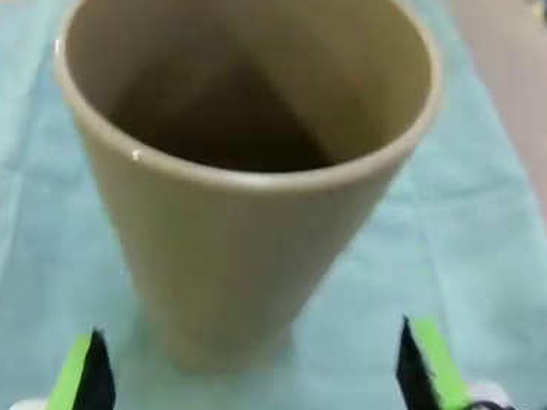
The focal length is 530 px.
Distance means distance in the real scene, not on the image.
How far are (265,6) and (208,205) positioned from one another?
8.2 centimetres

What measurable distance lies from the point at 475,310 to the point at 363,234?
0.236ft

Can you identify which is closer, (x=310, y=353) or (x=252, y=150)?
(x=252, y=150)

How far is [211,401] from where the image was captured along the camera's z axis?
22.2 cm

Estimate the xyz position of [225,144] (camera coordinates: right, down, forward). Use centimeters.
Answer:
(-1.7, -2.2, 19.5)

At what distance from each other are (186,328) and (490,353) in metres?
0.160

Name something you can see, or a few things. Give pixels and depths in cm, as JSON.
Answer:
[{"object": "tan tumbler", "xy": [249, 135], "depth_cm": 19.2}]

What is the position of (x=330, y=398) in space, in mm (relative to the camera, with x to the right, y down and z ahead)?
(27, 88, 231)

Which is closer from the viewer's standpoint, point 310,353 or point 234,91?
point 234,91

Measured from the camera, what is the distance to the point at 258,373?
23.3 centimetres

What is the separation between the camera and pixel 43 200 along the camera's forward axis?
0.255 metres

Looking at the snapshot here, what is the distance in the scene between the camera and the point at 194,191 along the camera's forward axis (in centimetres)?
9.1

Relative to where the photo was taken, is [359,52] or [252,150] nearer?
[359,52]

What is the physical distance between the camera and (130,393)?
0.220 meters

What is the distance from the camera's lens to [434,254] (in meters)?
0.276

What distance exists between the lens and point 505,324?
9.87 inches

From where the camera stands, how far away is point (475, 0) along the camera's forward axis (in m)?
0.465

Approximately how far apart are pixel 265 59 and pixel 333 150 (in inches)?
1.47
